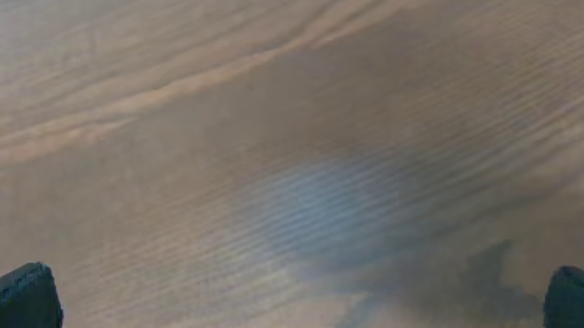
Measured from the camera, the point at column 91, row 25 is 435 millimeters away.
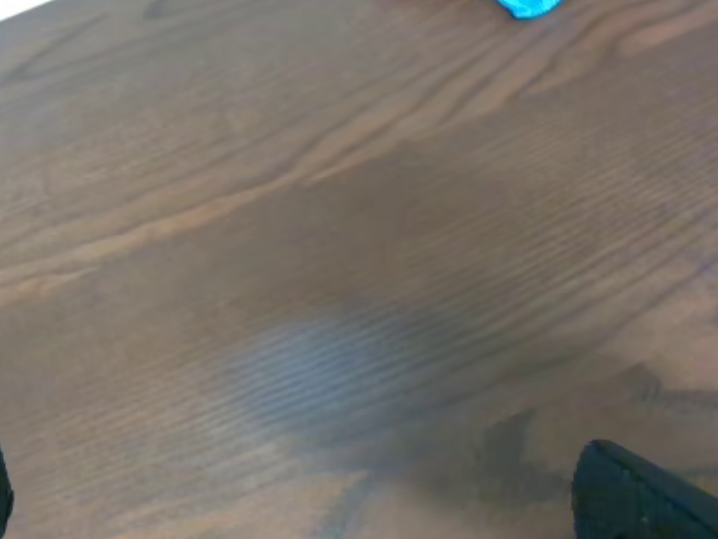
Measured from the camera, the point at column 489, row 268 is 330 millimeters away.
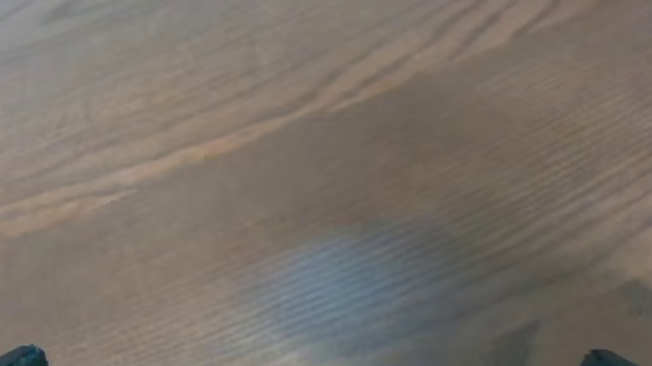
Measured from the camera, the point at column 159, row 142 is 391 millimeters away.
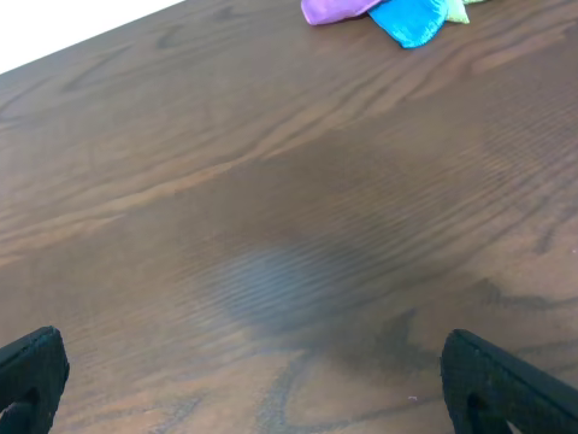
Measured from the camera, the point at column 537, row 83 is 387 millimeters away.
